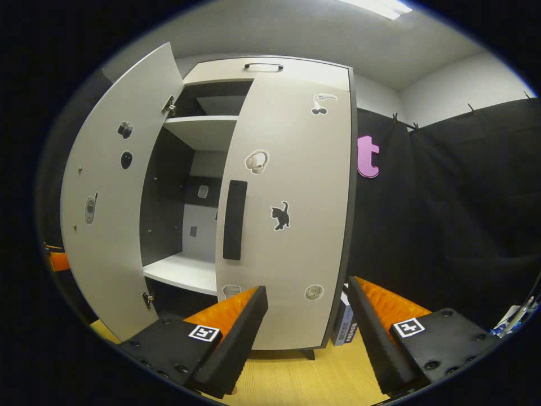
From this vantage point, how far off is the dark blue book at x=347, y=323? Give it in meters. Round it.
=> ~0.44 meters
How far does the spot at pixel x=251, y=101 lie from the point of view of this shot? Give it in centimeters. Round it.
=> ~35 centimeters
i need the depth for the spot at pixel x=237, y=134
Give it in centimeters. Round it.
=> ~34 centimeters
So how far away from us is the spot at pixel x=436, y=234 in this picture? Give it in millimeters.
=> ~677 millimeters
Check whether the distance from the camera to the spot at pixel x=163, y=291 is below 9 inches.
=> no
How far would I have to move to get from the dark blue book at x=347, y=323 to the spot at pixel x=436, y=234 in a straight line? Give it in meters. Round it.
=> ~0.78 meters
